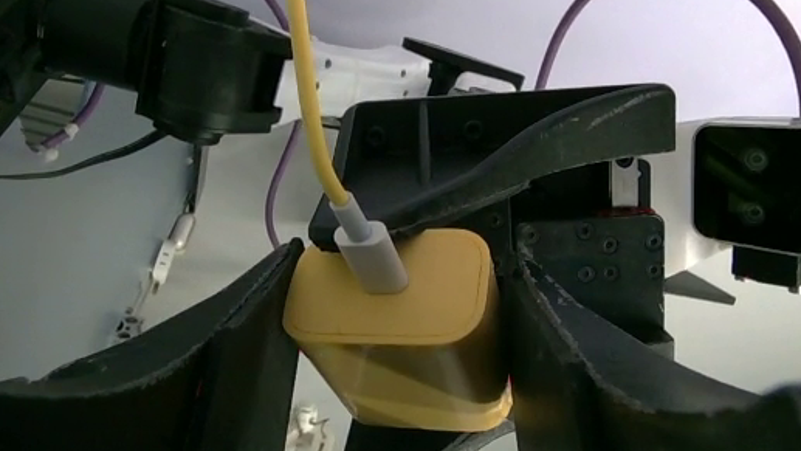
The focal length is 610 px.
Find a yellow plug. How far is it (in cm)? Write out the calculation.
Pixel: (411, 358)
Edges: (302, 348), (498, 325)
Span in the image = sqrt((498 - 302)**2 + (348 - 325)**2) = 197 px
Real span ~ 3.8 cm
Depth = focal length * real span / span in the image = 610 * 3.8 / 197 = 11.8 cm
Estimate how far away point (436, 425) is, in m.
0.136
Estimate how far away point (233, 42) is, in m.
0.357
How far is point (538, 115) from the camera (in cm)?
18.7
